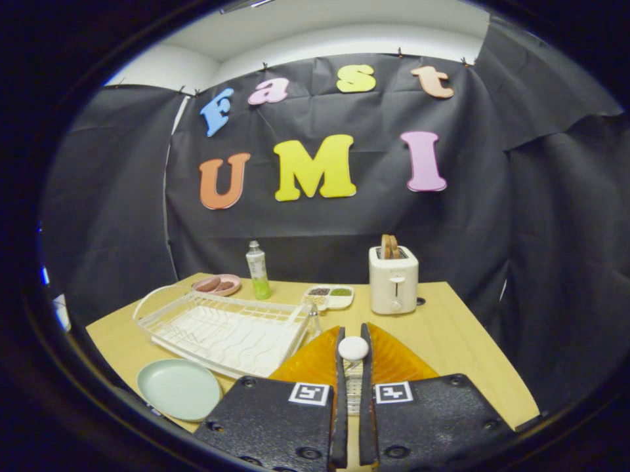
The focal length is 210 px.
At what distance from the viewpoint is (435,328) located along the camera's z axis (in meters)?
0.374

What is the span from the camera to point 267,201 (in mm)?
880

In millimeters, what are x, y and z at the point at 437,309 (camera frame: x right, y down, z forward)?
(309, 223, 450)

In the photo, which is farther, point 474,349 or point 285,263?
point 285,263

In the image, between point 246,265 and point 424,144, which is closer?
point 424,144

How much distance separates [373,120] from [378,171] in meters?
0.268

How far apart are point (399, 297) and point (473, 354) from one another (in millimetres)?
235

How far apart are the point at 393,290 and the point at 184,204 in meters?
1.158

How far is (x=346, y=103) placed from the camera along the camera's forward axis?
0.737m

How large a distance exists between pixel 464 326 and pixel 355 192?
0.633 m

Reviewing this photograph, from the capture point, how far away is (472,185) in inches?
24.80

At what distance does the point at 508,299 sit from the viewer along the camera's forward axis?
56.3 cm

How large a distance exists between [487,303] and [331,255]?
75.1cm

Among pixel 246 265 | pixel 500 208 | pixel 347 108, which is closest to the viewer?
pixel 500 208

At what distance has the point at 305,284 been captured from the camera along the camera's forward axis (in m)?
0.790

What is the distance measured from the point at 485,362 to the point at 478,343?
0.070m

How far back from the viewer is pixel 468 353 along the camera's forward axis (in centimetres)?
25.4

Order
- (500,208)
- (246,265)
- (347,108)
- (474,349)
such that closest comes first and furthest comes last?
(474,349), (500,208), (347,108), (246,265)

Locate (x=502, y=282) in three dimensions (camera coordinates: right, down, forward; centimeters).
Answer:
(78.9, 23.2, 61.8)

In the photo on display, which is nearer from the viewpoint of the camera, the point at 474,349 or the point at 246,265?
the point at 474,349

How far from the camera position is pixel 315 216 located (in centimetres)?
83.0

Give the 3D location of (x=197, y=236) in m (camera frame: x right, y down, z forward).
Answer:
(-0.647, -0.002, 1.017)

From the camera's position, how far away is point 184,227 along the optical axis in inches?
40.90
